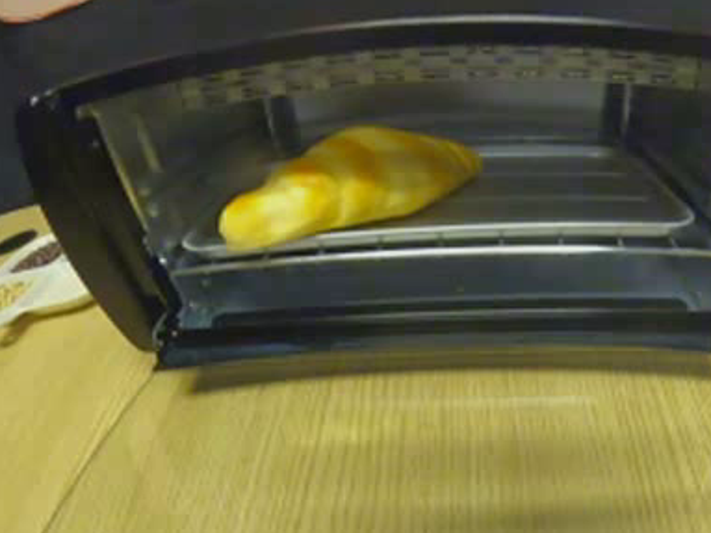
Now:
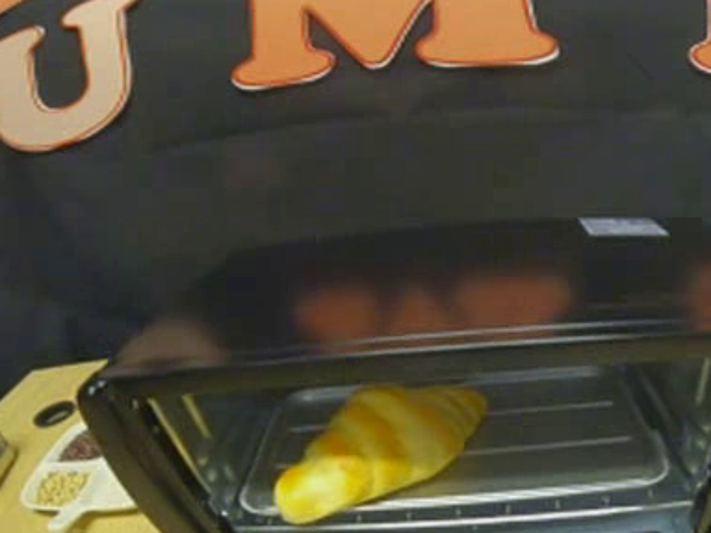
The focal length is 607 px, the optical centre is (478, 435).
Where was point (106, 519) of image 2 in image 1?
[44, 320]
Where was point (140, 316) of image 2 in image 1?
hidden
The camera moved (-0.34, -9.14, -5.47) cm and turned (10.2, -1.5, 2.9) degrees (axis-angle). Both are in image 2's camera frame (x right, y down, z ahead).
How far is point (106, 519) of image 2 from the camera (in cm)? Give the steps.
In image 1: (44, 320)
Lens distortion: too large to triangulate
Depth by eye ≈ 44.6 cm
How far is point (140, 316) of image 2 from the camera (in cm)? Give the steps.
In image 1: hidden, so can't triangulate
Depth by eye ≈ 87.2 cm
